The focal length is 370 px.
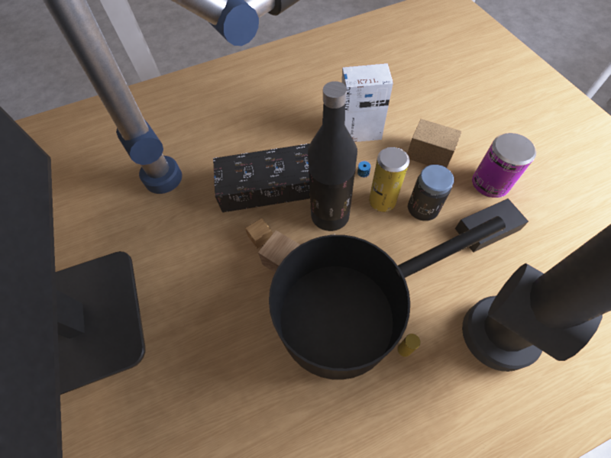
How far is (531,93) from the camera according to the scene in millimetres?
862

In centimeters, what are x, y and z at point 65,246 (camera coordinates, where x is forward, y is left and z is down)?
(71.3, 46.5, 3.3)

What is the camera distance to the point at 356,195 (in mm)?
744

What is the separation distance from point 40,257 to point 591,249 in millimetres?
697

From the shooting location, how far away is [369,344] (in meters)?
0.597

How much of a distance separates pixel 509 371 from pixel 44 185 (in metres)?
0.820

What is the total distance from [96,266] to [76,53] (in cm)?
36.0

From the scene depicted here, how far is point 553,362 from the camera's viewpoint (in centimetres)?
57.7

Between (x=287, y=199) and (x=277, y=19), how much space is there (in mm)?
1967

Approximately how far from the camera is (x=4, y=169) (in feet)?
1.764

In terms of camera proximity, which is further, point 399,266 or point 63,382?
point 63,382

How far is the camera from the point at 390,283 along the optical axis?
1.935ft

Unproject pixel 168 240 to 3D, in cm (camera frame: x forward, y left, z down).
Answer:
(71.0, 26.4, 2.1)

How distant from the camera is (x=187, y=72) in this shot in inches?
37.27

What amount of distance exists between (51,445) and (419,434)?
18.96 inches

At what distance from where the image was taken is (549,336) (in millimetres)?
443

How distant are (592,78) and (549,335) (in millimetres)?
2093

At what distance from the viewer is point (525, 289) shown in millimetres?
451

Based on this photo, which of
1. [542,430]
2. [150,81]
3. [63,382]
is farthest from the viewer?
[150,81]

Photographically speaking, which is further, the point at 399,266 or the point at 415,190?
the point at 415,190

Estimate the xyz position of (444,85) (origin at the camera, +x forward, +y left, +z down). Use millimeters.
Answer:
(886, -335, -344)

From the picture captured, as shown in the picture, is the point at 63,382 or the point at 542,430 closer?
the point at 542,430

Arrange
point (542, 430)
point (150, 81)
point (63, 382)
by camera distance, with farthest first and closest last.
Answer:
point (150, 81) > point (63, 382) > point (542, 430)
